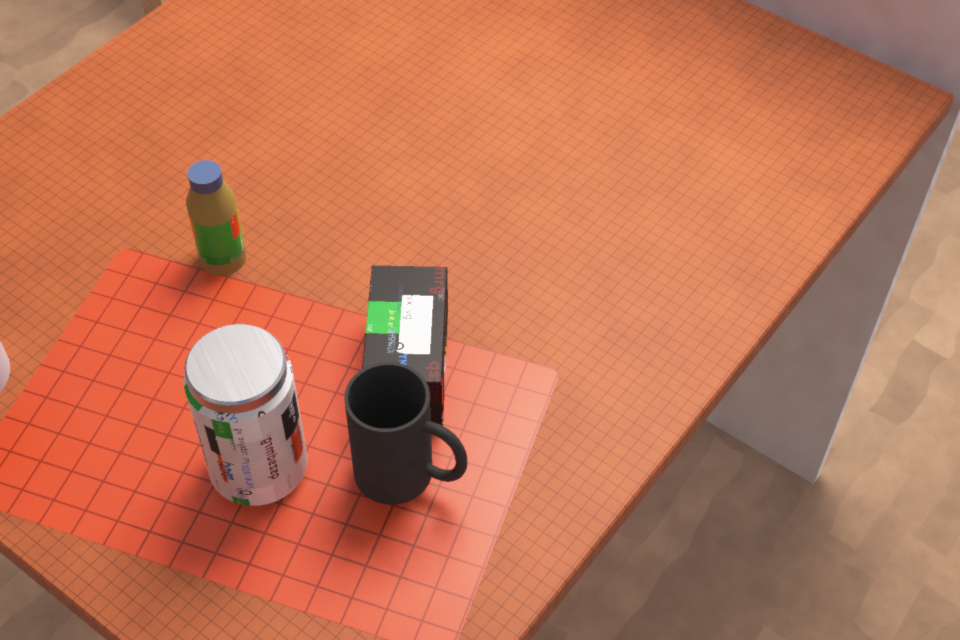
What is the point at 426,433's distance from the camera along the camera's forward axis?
3.510 ft

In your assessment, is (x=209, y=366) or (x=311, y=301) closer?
(x=209, y=366)

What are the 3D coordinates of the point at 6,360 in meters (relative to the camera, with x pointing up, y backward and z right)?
(-0.036, -1.195, -0.424)

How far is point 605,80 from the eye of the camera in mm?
1449

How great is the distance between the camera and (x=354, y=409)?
3.566ft

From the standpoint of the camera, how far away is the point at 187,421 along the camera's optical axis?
116.9cm

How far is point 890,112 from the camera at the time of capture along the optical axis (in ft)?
4.660

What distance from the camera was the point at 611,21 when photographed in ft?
4.954

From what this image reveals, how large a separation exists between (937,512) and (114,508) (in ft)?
4.469

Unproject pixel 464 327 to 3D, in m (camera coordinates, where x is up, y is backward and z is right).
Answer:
(-0.007, -1.237, -0.014)

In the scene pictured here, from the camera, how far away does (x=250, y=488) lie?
108.9 centimetres

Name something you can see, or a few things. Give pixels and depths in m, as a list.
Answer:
- mug [398, 450]: 1.055 m
- bottle [214, 220]: 1.213 m

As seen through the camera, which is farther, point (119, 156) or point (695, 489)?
point (695, 489)

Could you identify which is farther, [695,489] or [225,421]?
[695,489]

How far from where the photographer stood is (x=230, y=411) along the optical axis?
3.305 feet

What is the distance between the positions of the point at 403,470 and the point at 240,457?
13.1 centimetres

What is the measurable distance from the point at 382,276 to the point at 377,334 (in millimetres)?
65

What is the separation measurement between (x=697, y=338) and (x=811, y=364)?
70.1 centimetres
